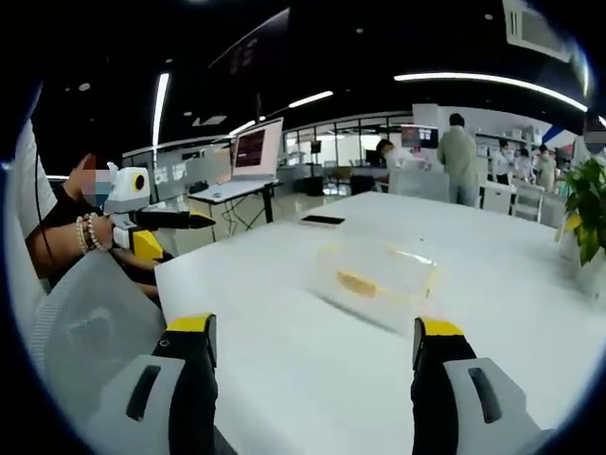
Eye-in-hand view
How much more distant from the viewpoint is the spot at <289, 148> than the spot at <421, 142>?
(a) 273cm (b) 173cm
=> a
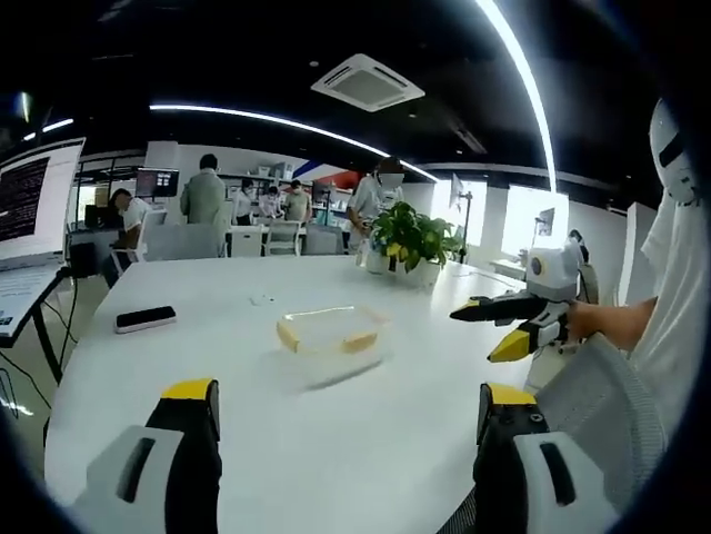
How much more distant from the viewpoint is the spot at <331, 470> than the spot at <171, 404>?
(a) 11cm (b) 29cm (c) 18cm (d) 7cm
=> a
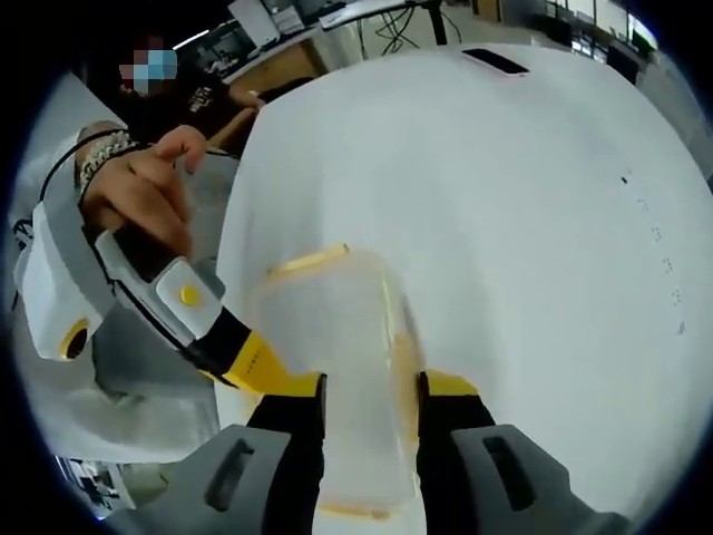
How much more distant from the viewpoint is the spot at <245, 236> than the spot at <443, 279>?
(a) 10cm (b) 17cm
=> a
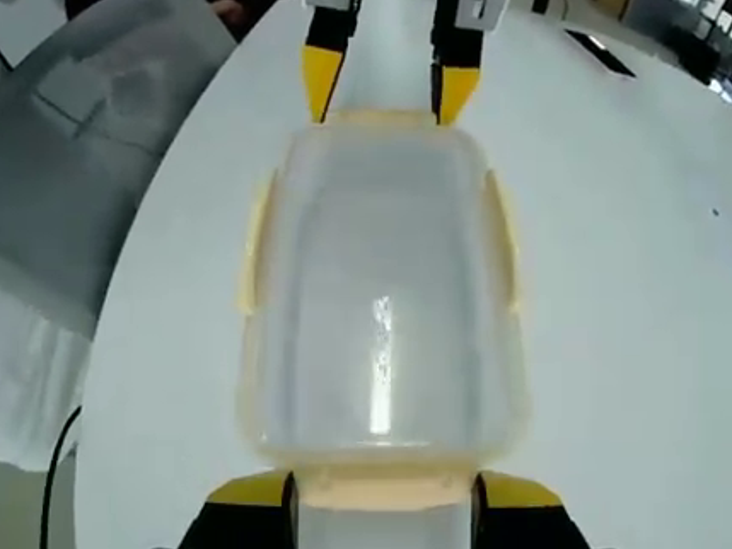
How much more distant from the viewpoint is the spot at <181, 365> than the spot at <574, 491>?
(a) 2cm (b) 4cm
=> b
